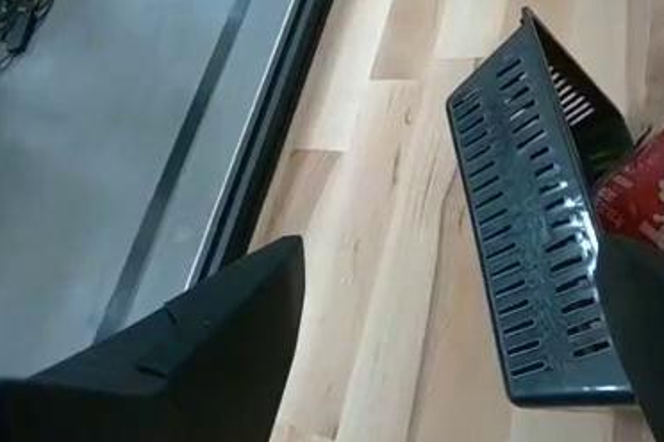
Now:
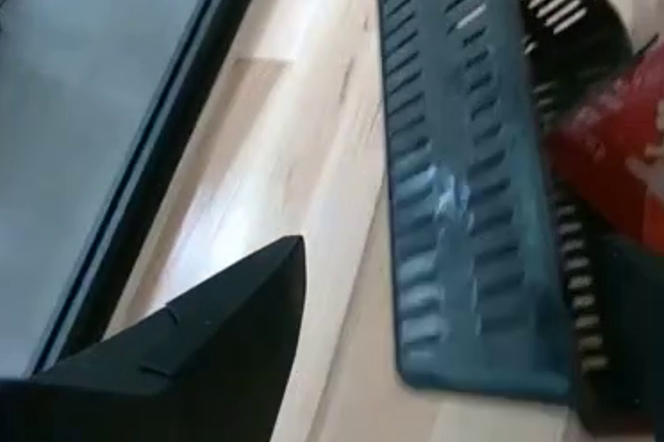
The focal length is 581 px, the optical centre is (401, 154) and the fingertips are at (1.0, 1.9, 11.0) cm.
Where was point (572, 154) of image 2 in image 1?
[602, 224]
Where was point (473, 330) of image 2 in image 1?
[568, 358]
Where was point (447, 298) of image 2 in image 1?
[544, 336]
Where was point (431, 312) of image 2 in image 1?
[533, 347]
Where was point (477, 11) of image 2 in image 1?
[540, 135]
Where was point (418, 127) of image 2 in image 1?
[502, 217]
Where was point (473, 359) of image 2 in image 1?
[567, 378]
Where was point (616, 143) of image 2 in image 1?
[630, 213]
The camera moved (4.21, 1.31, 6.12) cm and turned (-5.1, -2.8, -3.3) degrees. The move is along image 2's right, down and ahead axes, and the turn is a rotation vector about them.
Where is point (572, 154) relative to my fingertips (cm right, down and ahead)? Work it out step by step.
In image 1: (602, 224)
Lens distortion: small
Without the rotation = (602, 224) rotated by (5.1, 2.8, 3.3) degrees = (630, 185)
Parallax in x = 630 - 572 = 58 px
Pixels from centre = 630 - 401 = 229 px
Depth = (focal length * move right - pixels from centre * move ahead) / parallax = (581 * 4.21 - 229 * 6.12) / 58 = (2446.01 - 1401.48) / 58 = 1044.53 / 58 = 18.0 cm
Right of the camera = (x - centre x) * depth / focal length = (572 - 401) * 18.0 / 581 = 5.3 cm
Down from the camera = (y - centre y) * depth / focal length = (154 - 154) * 18.0 / 581 = 0.0 cm
Offset = (right, down, depth) - fingertips = (5.3, 0.0, 18.0) - (1.0, 1.9, 11.0) = (4.3, -1.9, 7.0) cm
Is that point where the fingertips would close? no
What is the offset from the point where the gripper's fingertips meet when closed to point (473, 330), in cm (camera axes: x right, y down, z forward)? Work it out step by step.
In image 1: (568, 358)
Lens distortion: small
Without the rotation = (568, 358) rotated by (5.1, 2.8, 3.3) degrees = (584, 314)
Parallax in x = 584 - 473 = 111 px
Pixels from centre = 584 - 401 = 183 px
Depth = (focal length * move right - pixels from centre * move ahead) / parallax = (581 * 4.21 - 183 * 6.12) / 111 = (2446.01 - 1119.96) / 111 = 1326.05 / 111 = 11.9 cm
Right of the camera = (x - centre x) * depth / focal length = (473 - 401) * 11.9 / 581 = 1.5 cm
Down from the camera = (y - centre y) * depth / focal length = (330 - 154) * 11.9 / 581 = 3.6 cm
Offset = (right, down, depth) - fingertips = (1.5, 3.6, 11.9) - (1.0, 1.9, 11.0) = (0.5, 1.7, 0.9) cm
Is that point where the fingertips would close? no
